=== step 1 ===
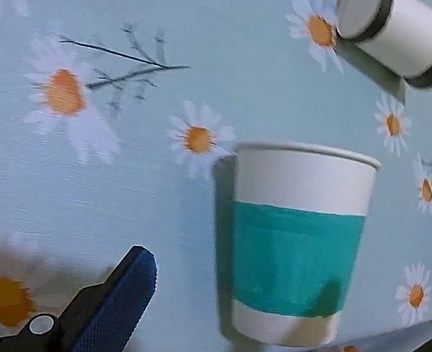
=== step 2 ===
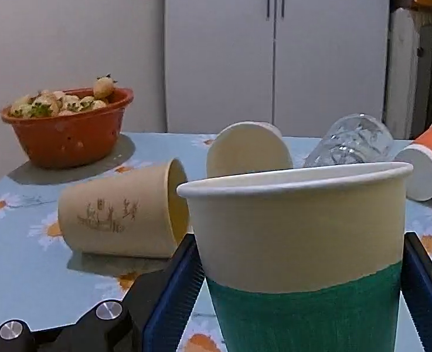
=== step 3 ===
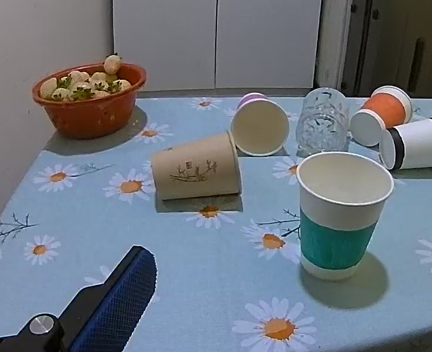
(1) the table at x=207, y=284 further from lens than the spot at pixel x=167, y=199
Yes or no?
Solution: No.
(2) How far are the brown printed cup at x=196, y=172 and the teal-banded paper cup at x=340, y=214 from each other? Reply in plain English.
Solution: Straight-line distance, the brown printed cup at x=196, y=172 to the teal-banded paper cup at x=340, y=214: 163 millimetres.
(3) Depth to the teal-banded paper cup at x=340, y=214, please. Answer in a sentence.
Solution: From the viewpoint of this photo, the teal-banded paper cup at x=340, y=214 is 241 millimetres away.
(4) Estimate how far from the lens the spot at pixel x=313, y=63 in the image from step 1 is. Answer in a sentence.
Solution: From the look of it, the spot at pixel x=313, y=63 in the image from step 1 is 241 millimetres from the camera.
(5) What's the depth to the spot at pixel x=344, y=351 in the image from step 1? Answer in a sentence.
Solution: The picture puts the spot at pixel x=344, y=351 in the image from step 1 at a depth of 473 millimetres.
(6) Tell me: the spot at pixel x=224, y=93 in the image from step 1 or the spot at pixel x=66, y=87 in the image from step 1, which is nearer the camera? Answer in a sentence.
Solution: Of the spot at pixel x=224, y=93 in the image from step 1 and the spot at pixel x=66, y=87 in the image from step 1, the one in front from the camera's view is the spot at pixel x=66, y=87 in the image from step 1.
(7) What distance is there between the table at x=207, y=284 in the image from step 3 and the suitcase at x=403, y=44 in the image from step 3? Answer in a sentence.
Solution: Going straight from the table at x=207, y=284 in the image from step 3 to the suitcase at x=403, y=44 in the image from step 3 covers 1254 millimetres.
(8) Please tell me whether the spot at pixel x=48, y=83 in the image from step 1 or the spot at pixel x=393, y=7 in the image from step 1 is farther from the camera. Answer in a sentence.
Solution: Between the spot at pixel x=48, y=83 in the image from step 1 and the spot at pixel x=393, y=7 in the image from step 1, the one lying at greater depth is the spot at pixel x=393, y=7 in the image from step 1.
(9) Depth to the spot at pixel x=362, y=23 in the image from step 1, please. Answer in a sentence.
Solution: The distance from the camera to the spot at pixel x=362, y=23 in the image from step 1 is 225 millimetres.
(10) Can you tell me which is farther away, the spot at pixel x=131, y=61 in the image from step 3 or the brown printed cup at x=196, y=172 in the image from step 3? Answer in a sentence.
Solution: Of the two, the spot at pixel x=131, y=61 in the image from step 3 and the brown printed cup at x=196, y=172 in the image from step 3, the farther is the spot at pixel x=131, y=61 in the image from step 3.
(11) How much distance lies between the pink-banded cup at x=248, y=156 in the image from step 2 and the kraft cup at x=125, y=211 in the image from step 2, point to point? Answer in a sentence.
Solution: Measured in 3D, the distance from the pink-banded cup at x=248, y=156 in the image from step 2 to the kraft cup at x=125, y=211 in the image from step 2 is 127 millimetres.
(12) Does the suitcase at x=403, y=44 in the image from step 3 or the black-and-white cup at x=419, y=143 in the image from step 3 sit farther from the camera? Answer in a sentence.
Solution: Between the suitcase at x=403, y=44 in the image from step 3 and the black-and-white cup at x=419, y=143 in the image from step 3, the greater distance from the camera belongs to the suitcase.
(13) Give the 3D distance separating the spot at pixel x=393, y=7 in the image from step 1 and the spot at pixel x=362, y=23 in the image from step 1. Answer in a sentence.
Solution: The distance from the spot at pixel x=393, y=7 in the image from step 1 to the spot at pixel x=362, y=23 in the image from step 1 is 26 millimetres.
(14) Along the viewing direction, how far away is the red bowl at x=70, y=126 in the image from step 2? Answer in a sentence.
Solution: The distance between the lens and the red bowl at x=70, y=126 in the image from step 2 is 384 millimetres.
